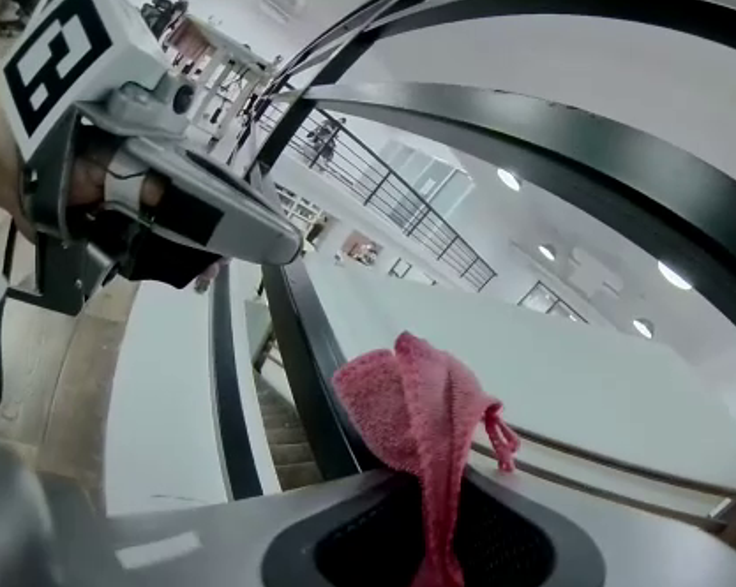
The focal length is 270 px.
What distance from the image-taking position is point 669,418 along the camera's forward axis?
554mm

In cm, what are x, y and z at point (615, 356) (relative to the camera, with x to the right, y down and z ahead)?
(109.5, 25.3, 83.4)

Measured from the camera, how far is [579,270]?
14.505ft

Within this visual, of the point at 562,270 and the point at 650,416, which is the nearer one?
the point at 650,416

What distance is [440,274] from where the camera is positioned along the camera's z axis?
6.231 m

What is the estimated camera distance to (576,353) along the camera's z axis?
38.47 inches

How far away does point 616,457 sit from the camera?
0.655 metres

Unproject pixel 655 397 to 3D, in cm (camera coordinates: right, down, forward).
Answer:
(118.7, 40.2, 63.5)

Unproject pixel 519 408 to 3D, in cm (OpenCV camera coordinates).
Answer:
(73.4, 56.2, 107.9)

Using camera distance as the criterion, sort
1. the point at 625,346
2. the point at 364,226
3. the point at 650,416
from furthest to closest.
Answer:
the point at 364,226 → the point at 625,346 → the point at 650,416

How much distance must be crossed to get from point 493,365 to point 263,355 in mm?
3160

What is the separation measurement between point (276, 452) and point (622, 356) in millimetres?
2055

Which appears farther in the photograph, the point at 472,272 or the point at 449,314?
the point at 472,272

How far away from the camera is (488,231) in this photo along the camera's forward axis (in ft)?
20.705

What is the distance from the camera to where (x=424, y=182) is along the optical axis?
6611 mm

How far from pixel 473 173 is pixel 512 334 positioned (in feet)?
16.835

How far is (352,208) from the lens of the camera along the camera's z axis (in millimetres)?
4475

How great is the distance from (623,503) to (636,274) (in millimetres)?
4891

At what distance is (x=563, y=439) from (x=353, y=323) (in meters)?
1.799

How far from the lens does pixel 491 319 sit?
1.389 m

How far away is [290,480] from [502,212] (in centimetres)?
664.1

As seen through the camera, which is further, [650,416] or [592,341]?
[592,341]

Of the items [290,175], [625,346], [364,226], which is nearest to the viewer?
[625,346]
